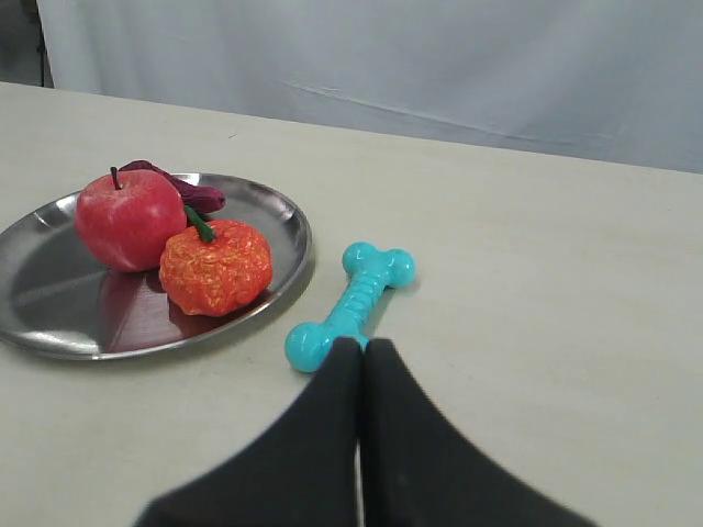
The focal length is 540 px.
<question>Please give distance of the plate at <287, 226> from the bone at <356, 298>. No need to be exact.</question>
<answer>13 cm</answer>
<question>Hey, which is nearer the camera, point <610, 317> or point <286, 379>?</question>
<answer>point <286, 379></answer>
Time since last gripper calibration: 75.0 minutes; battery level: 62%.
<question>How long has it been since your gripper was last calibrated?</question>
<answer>It has been 75.0 minutes since my gripper was last calibrated.</answer>
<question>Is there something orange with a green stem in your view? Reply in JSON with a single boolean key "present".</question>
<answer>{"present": true}</answer>
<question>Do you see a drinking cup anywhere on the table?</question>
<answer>No, there is no drinking cup on the table.</answer>
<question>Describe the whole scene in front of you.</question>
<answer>A round metal plate on a pale tabletop holds a red apple, a wrinkled orange item with a green stem, and a dark red, shriveled-looking item. A turquoise bone-shaped object lies on the table to the right of the plate. My dark gripper reaches in from the bottom, and a pale, plain surface is visible behind the table.</answer>
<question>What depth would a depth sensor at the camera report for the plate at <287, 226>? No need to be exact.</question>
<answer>47 cm</answer>
